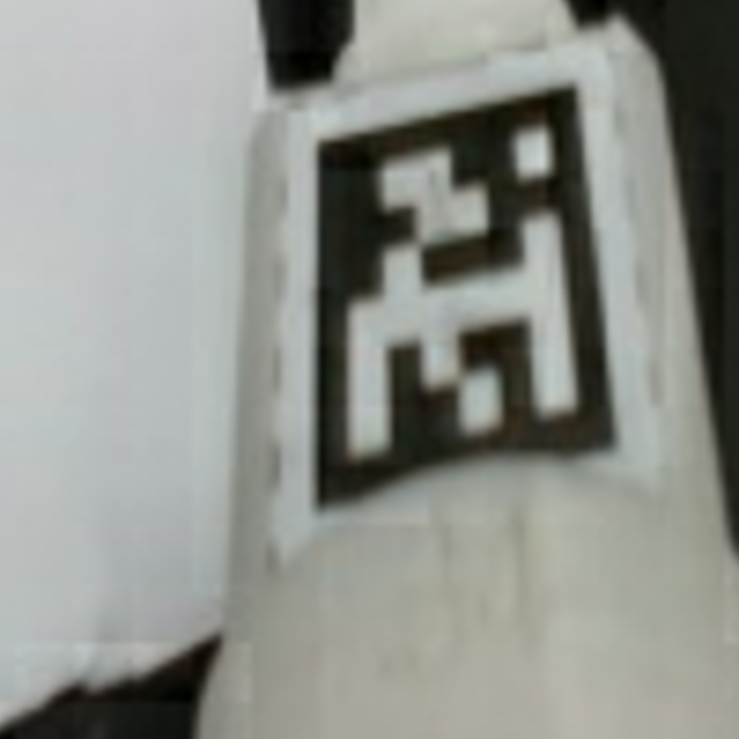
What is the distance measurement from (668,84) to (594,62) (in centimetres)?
4.6

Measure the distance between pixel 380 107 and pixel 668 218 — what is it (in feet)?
0.07

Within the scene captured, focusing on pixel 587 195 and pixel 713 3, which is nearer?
pixel 587 195

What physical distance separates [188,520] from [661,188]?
5.6cm

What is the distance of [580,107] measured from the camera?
0.08 m

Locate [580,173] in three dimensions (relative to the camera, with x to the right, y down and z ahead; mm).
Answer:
(14, -8, 79)

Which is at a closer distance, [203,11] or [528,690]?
[528,690]

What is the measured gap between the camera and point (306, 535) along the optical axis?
6.5cm

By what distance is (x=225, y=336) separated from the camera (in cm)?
12.1

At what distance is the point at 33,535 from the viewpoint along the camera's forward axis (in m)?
0.12

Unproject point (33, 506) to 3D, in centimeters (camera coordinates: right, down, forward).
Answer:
(-3.3, 0.8, 11.9)

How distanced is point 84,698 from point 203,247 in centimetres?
2.9

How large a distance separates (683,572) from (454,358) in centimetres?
1.6

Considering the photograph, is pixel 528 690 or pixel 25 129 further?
pixel 25 129

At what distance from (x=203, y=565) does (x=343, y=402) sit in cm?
5.0

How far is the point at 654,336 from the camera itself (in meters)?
0.07

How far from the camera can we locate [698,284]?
4.58 inches

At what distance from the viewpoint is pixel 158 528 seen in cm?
11.7

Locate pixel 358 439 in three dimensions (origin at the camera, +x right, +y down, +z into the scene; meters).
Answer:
(-0.001, 0.002, 0.066)

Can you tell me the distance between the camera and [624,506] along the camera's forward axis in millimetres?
70

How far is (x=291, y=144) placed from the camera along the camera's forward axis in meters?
0.08
